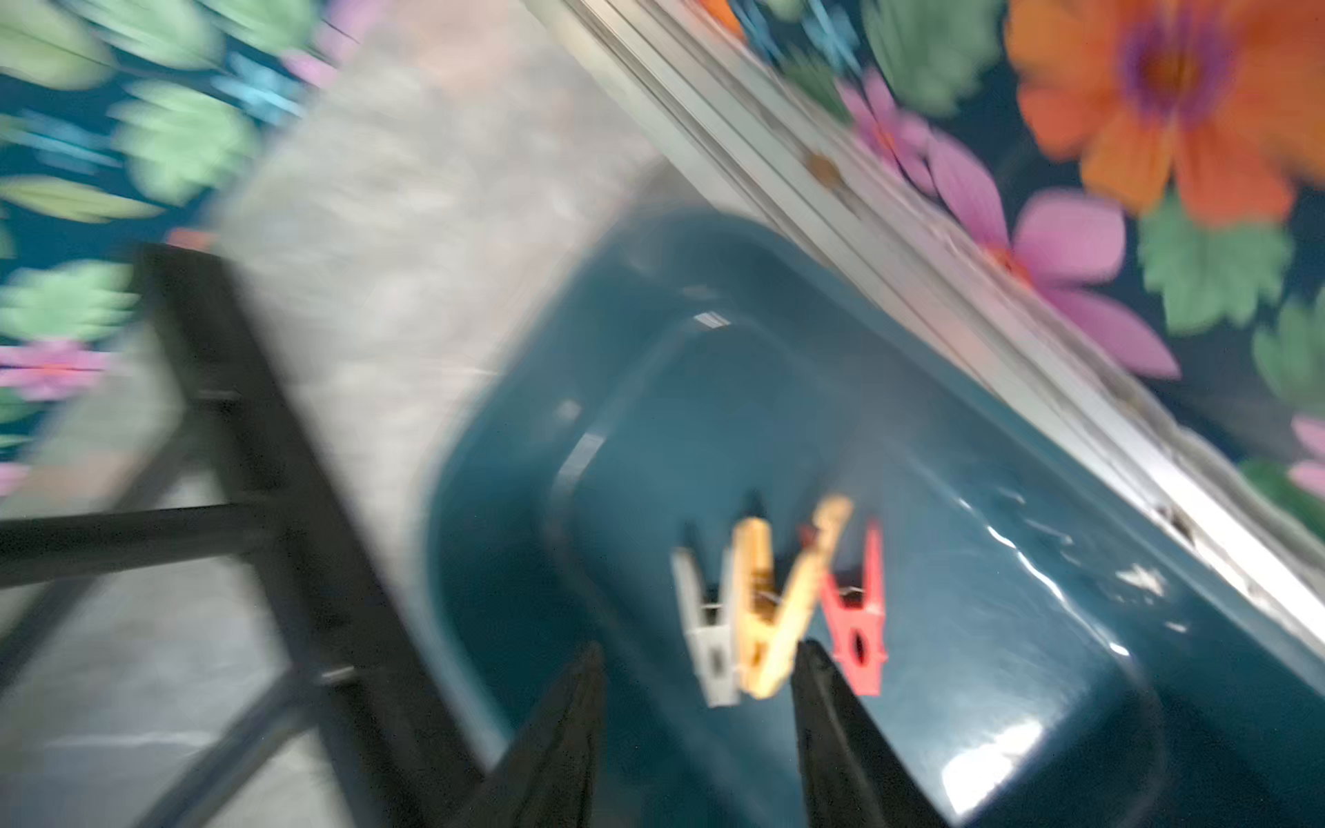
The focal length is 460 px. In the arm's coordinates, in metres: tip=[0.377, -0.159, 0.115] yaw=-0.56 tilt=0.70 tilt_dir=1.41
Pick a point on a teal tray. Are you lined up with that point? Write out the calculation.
Teal tray: pixel (1005, 646)
Spot straight below the gripper: (761, 583)
Gap right in the image ≈ 0.083 m
Gap up in the image ≈ -0.016 m
Image right, in the arm's axes = (cos(yaw), sin(yaw)) = (cos(-0.56), sin(-0.56)) = (0.847, -0.531)
Image up, in the arm's axes = (-sin(yaw), cos(yaw)) = (0.531, 0.847)
Move = gap right · image right + gap up · image up = 0.083 · (0.847, -0.531) + (-0.016) · (0.531, 0.847) = (0.062, -0.058) m
New position = tip + move = (0.377, -0.159) + (0.062, -0.058) = (0.439, -0.217) m
Length of the move = √(0.062² + (-0.058)²) = 0.085 m
Lined up (within 0.02 m)? 0.085 ≥ 0.02, so no
